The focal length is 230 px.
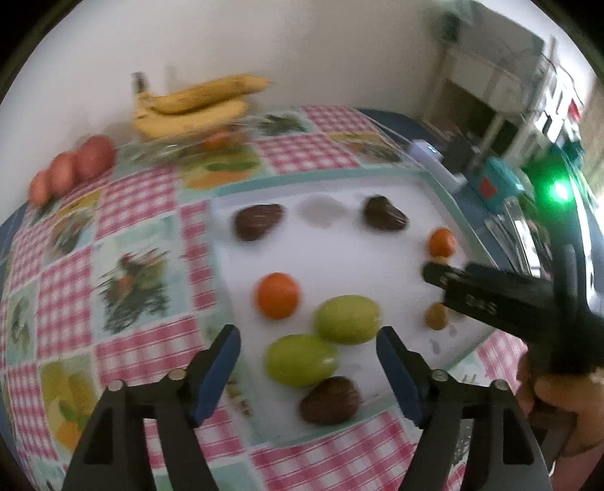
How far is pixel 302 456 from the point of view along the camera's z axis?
13.5 cm

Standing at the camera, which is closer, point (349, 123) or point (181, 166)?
point (181, 166)

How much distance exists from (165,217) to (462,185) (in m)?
0.46

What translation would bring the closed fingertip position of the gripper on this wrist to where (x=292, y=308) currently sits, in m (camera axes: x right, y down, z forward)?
(-0.009, -0.004, 0.035)

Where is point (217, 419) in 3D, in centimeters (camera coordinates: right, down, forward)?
(-6.8, 11.9, 14.1)

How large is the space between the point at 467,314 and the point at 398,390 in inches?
2.90

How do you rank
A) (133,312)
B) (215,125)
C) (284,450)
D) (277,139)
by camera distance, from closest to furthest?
(284,450) < (133,312) < (215,125) < (277,139)

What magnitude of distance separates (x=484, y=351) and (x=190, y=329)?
0.31m

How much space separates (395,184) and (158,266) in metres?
0.31

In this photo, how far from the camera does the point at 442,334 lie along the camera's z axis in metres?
0.20

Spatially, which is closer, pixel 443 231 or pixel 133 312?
pixel 133 312

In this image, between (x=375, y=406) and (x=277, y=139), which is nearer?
(x=375, y=406)

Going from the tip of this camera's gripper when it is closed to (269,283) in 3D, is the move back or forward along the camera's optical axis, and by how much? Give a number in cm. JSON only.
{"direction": "forward", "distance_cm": 3.6}

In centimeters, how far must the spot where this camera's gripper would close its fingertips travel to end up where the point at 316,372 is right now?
3.7

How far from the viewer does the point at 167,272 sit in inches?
7.66

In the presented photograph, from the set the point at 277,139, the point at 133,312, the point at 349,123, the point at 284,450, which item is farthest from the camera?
the point at 349,123

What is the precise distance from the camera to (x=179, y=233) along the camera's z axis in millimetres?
215

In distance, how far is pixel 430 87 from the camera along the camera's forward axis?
1.444 ft

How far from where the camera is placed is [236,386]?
15.7 centimetres

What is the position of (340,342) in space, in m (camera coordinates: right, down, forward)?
(0.025, 0.057, 0.164)

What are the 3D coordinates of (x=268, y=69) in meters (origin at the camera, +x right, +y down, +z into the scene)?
(-0.072, -0.370, 0.317)

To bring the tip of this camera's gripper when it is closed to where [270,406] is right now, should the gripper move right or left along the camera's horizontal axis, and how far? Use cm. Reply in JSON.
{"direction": "left", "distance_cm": 2.6}

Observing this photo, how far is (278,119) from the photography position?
1.196 feet

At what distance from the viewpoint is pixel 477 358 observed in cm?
18.9

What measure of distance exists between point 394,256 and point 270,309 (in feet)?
0.47

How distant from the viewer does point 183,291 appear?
0.19 m

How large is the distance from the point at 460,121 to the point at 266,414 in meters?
0.85
